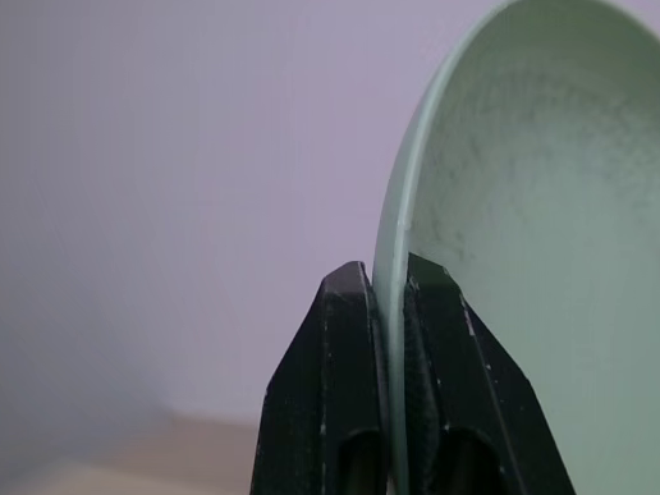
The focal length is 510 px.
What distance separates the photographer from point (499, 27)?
118mm

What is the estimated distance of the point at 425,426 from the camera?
0.064 metres

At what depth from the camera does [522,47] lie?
130 millimetres

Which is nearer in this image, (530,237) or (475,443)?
(475,443)

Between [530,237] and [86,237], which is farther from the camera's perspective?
[86,237]

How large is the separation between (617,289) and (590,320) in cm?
1.9

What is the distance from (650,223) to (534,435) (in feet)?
0.475

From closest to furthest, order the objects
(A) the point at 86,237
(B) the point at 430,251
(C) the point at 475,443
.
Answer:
(C) the point at 475,443 → (B) the point at 430,251 → (A) the point at 86,237

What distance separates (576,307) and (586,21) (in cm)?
8.0

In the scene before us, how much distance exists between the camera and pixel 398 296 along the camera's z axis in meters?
0.076

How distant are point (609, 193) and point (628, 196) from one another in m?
0.011

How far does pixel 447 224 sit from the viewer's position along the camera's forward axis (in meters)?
0.116

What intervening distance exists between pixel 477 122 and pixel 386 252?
0.061m

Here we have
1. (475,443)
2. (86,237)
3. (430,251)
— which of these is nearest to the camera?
(475,443)

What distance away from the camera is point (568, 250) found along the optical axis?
0.147 metres

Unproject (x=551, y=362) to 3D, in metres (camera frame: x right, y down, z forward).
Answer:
(0.059, 0.031, 0.134)

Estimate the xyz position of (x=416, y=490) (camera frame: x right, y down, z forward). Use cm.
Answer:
(1.1, 3.2, 6.6)

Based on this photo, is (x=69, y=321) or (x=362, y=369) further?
(x=69, y=321)

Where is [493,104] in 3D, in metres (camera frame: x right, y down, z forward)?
(0.041, -0.036, 0.127)

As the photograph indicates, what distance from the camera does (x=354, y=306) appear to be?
72mm

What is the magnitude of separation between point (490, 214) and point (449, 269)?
0.88 inches

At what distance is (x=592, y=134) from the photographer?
15.8cm

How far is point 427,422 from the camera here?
0.209ft
